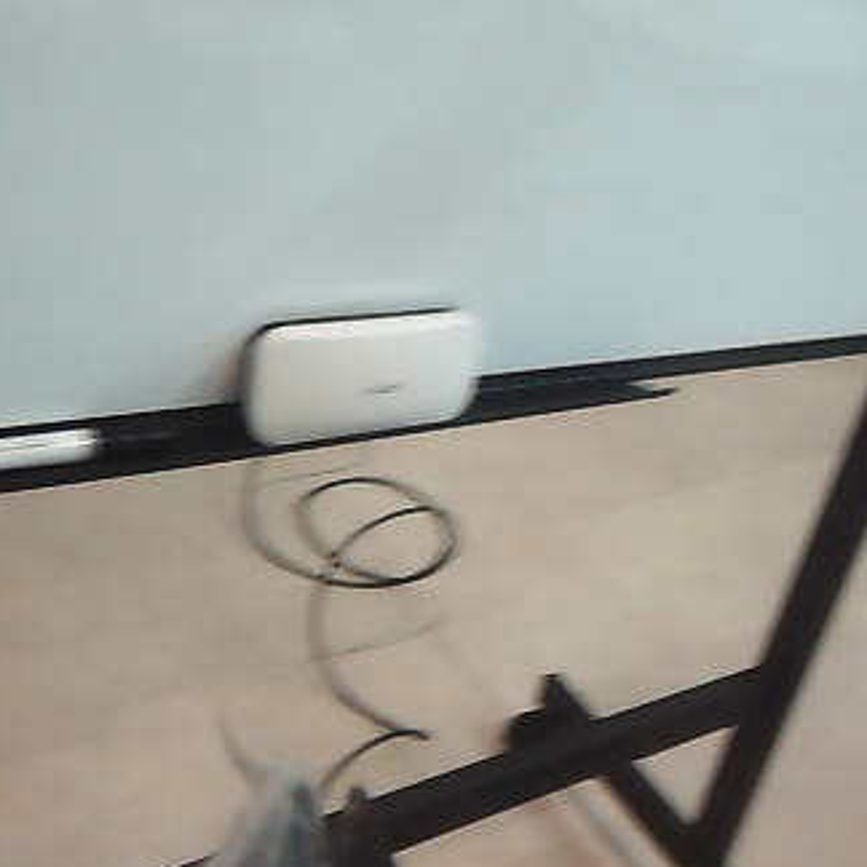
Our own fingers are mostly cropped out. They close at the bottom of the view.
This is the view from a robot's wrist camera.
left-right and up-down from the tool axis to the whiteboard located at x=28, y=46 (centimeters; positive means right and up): -15.5, -4.9
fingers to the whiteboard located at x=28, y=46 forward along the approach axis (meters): 0.406
